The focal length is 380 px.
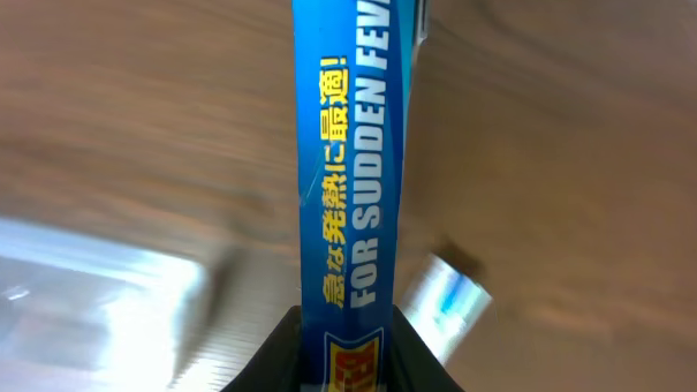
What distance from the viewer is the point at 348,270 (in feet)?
0.205

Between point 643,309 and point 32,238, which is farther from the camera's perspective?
point 643,309

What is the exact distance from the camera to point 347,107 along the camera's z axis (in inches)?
2.37

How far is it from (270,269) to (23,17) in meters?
0.299

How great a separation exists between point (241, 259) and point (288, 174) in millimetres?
86

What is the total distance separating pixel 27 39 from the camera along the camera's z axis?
311 millimetres

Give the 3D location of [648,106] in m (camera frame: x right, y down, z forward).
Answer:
(0.296, -0.088, 0.370)

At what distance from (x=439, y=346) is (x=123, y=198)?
0.299m

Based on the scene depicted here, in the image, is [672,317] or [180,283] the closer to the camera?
[180,283]

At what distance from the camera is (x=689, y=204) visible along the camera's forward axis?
37.5 centimetres

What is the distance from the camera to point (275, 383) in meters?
0.059

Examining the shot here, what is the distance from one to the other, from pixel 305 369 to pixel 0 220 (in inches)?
14.58

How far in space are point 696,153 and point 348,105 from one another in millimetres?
470

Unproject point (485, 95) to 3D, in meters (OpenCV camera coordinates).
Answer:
(0.129, -0.095, 0.353)

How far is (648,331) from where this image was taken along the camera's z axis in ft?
1.214

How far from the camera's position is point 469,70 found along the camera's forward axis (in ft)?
1.152

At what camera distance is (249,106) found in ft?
1.084

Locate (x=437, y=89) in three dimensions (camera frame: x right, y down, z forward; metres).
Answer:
(0.082, -0.099, 0.348)

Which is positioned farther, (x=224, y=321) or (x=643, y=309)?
(x=643, y=309)

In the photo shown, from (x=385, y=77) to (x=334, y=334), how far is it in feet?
0.145

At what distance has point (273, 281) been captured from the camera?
33.3 cm
